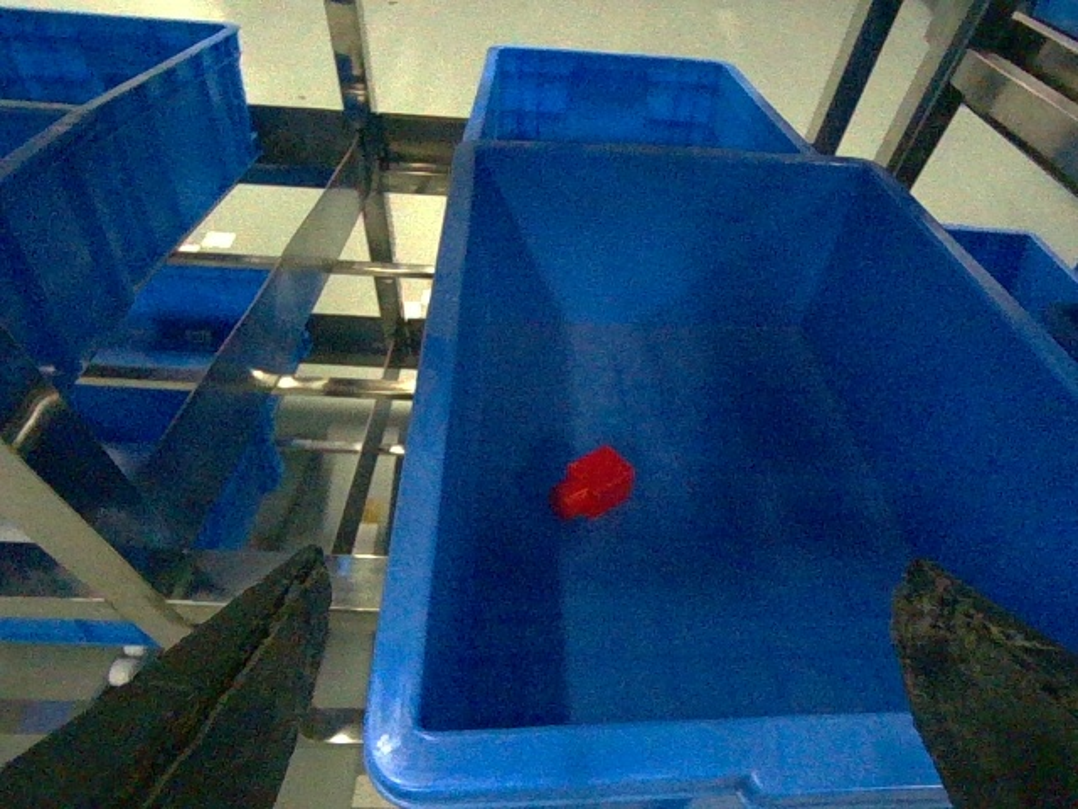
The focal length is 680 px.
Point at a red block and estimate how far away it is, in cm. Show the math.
Location: (595, 479)
Edge pixels: (550, 506), (632, 465)
Apparent size = √((632 − 550)² + (506 − 465)²) = 92 px
Actual size ≈ 6.4 cm
Depth = focal length × actual size ÷ apparent size = 680 × 6.4 ÷ 92 = 47.3 cm
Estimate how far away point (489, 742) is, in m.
0.202
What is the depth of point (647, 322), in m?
0.662
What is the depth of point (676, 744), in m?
0.204
